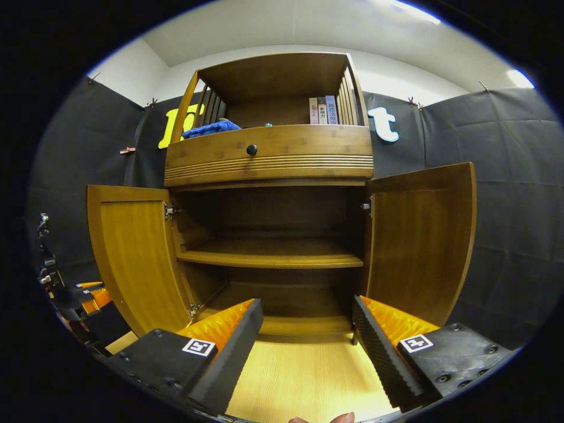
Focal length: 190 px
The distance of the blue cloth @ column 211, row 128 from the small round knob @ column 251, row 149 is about 8 inches.
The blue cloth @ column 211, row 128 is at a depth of 19 inches.
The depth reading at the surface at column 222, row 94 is 28 inches.
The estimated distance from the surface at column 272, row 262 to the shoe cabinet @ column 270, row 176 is 10 inches.
